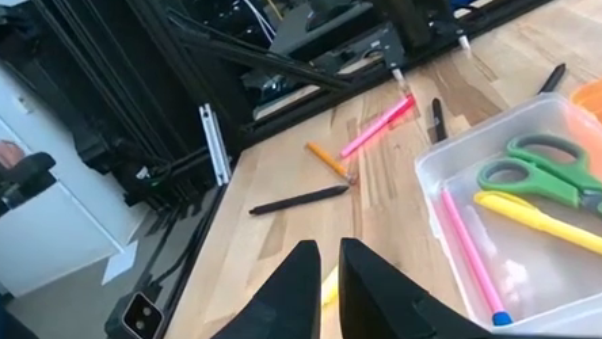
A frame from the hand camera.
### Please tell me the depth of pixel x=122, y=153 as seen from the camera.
About 85.6 cm

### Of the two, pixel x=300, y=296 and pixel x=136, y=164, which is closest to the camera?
Pixel x=300, y=296

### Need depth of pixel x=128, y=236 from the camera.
About 336.7 cm

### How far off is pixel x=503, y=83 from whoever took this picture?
About 52.7 cm

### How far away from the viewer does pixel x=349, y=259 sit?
About 9.3 cm

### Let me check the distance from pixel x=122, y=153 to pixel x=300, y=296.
About 86.1 cm

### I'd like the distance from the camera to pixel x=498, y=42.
About 62.9 cm

